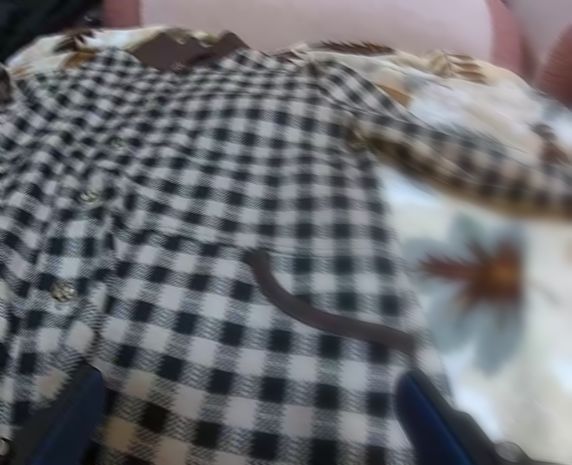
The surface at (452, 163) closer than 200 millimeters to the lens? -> No.
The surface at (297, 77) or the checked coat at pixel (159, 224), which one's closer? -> The checked coat at pixel (159, 224).
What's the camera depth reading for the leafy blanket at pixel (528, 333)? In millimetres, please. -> ~232 millimeters.
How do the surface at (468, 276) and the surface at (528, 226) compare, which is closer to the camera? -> The surface at (468, 276).
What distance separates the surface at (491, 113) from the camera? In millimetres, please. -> ~475 millimeters.
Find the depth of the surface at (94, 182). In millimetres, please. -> ~262 millimeters.
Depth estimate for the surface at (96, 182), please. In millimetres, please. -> ~262 millimeters.
